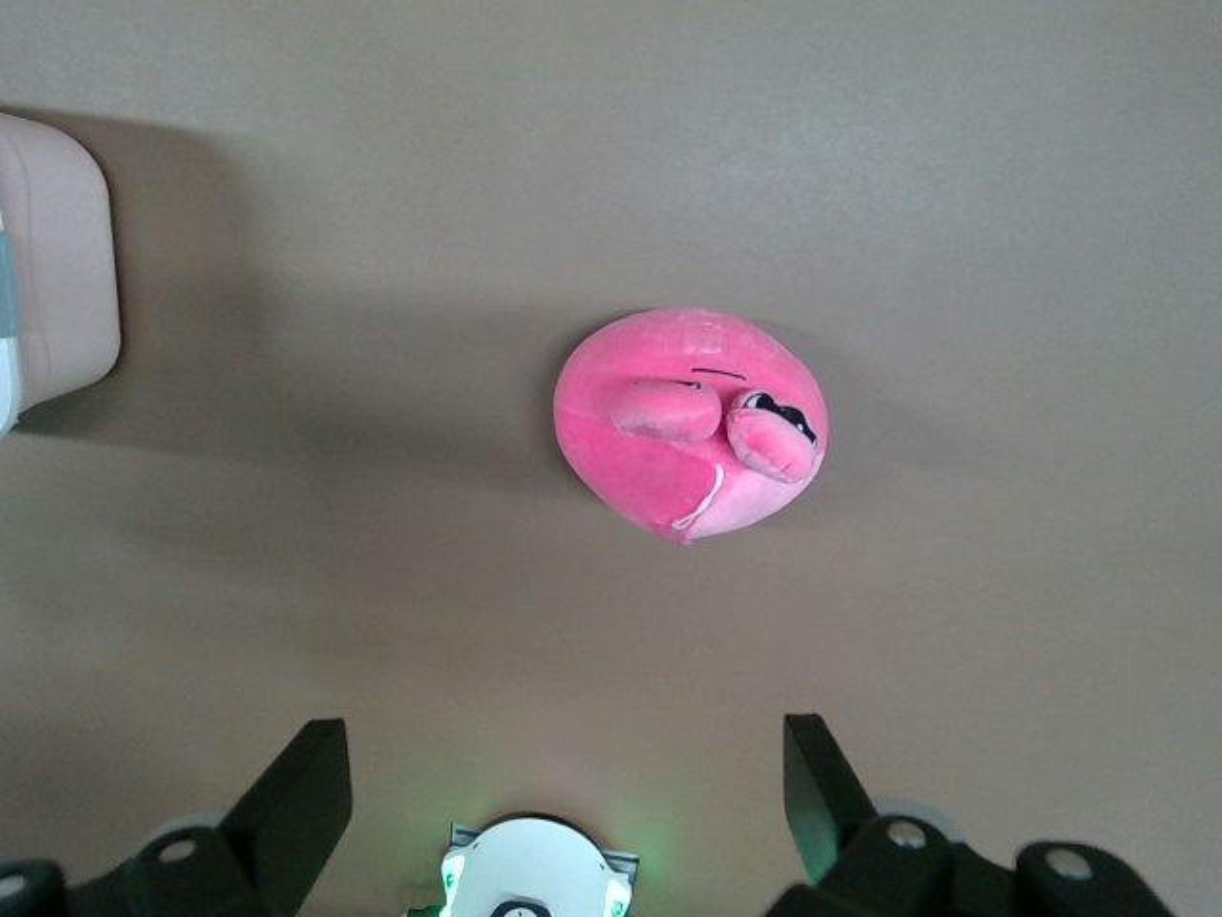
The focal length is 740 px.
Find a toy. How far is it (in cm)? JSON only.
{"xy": [686, 421], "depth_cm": 39.0}
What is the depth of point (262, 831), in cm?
11.4
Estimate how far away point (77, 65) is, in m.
0.534
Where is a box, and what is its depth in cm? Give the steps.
Position in the image: (48, 268)
Edge pixels: (61, 132), (61, 394)
Size in the image = 394 − 132 = 262 px
Real size ≈ 18.0 cm
Distance from the camera = focal length × real size / size in the image = 740 × 18.0 / 262 = 50.8 cm
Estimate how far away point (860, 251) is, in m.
0.533
